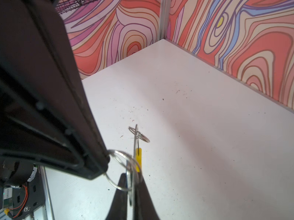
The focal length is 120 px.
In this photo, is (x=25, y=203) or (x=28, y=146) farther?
(x=25, y=203)

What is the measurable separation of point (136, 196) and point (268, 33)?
23.17 inches

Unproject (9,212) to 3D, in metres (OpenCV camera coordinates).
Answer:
(-0.333, 0.235, 0.253)

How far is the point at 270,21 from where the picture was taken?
425 millimetres

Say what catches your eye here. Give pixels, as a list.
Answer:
- keyring (144,137)

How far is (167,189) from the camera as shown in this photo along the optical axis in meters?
0.315

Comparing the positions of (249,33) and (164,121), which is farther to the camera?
(249,33)

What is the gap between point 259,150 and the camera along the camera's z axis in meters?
0.382

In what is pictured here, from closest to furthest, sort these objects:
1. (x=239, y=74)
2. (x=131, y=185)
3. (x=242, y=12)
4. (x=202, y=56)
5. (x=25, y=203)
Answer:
(x=131, y=185) < (x=25, y=203) < (x=242, y=12) < (x=239, y=74) < (x=202, y=56)

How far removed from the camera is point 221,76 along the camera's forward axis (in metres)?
0.542

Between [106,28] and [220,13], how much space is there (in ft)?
1.464

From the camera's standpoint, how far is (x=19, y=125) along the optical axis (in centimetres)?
5.7

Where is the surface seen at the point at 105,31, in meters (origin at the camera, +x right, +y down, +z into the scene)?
(-0.184, -0.325, 0.519)

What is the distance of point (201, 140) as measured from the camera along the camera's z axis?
1.277 feet

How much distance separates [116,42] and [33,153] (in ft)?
2.081

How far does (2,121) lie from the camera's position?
53 mm

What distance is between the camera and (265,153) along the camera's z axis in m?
0.377

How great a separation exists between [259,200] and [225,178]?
69mm
